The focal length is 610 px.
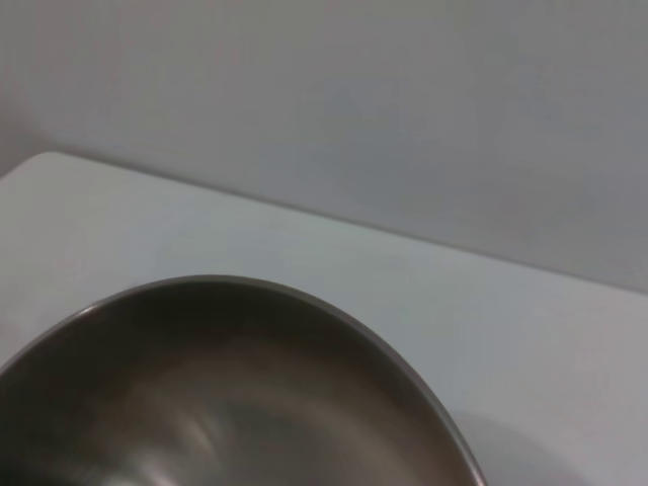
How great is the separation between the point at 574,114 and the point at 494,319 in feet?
0.463

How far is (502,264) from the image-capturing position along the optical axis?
454mm

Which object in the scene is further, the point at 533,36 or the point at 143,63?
the point at 143,63

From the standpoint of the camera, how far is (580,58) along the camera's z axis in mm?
347

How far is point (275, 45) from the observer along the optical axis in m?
0.433

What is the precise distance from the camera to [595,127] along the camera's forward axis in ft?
1.218

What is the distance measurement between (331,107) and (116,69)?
205 mm

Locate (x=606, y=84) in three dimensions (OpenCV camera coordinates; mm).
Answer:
(157, -91, 351)

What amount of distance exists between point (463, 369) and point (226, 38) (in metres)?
0.286

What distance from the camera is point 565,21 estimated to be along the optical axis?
1.106 ft

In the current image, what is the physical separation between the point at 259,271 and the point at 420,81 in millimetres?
192

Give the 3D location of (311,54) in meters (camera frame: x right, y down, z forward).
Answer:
(-0.014, -0.132, 0.425)

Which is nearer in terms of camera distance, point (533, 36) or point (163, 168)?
point (533, 36)

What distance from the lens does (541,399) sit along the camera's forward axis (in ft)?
1.210

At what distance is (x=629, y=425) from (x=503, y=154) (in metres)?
0.183

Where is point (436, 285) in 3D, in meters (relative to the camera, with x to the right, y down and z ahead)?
(0.077, 0.030, 0.448)

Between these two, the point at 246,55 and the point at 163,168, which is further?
the point at 163,168

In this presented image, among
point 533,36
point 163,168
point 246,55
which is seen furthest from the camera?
point 163,168

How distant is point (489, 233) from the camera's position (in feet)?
1.521

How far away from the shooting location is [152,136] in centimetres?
57.4

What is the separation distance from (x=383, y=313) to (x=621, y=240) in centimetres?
16.7

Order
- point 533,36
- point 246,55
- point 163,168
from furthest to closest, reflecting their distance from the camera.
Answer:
1. point 163,168
2. point 246,55
3. point 533,36

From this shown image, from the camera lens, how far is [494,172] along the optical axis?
426mm
